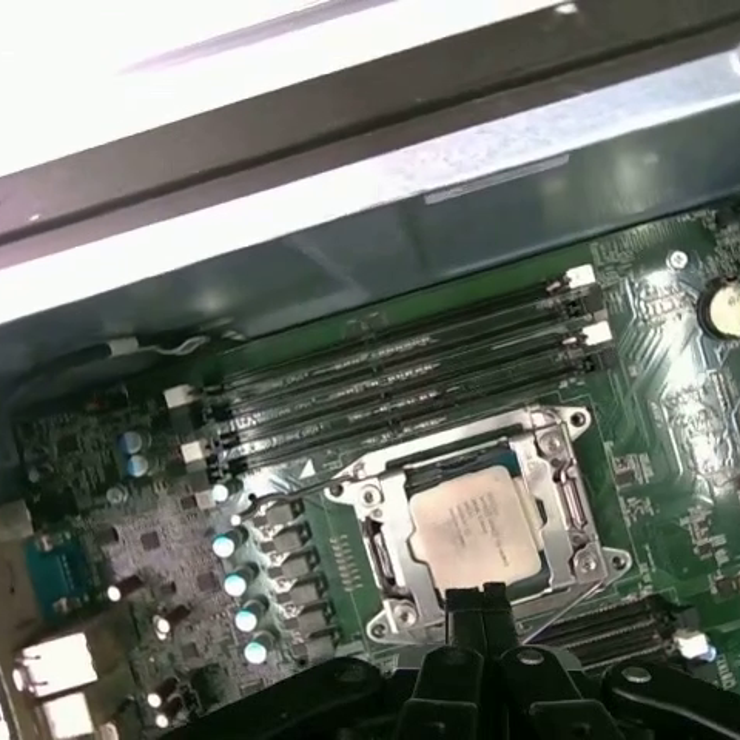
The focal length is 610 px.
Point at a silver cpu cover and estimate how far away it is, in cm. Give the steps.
Pixel: (470, 504)
Endpoints: (368, 555), (586, 496)
Apparent size = sqrt((586 - 368)^2 + (555 - 496)^2) = 226 px
Actual size ≈ 8.2 cm
Depth = focal length * actual size / apparent size = 610 * 8.2 / 226 = 22.1 cm
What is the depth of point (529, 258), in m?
0.22
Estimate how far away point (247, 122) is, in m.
0.08
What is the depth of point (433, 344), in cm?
22.7
